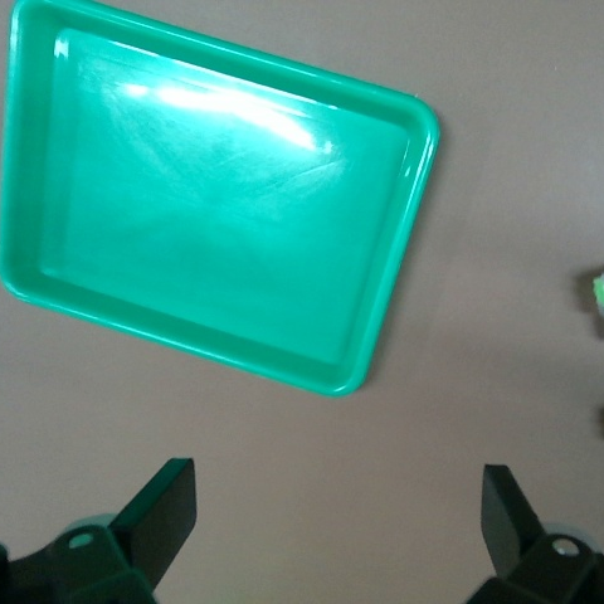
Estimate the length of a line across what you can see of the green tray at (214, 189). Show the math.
Actual size ≈ 33.6 cm
Opposite edges: (4, 137), (402, 256)
Size in pixels = √((402 − 4)² + (256 − 137)²) = 415 px
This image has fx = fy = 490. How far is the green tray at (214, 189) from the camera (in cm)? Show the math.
Depth = focal length × actual size ÷ size in pixels = 490 × 33.6 ÷ 415 = 39.7 cm
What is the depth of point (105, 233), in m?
0.430
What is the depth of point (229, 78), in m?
0.385
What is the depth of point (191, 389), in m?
0.465
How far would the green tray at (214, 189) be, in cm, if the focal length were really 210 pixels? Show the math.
Depth = focal length × actual size ÷ size in pixels = 210 × 33.6 ÷ 415 = 17.0 cm
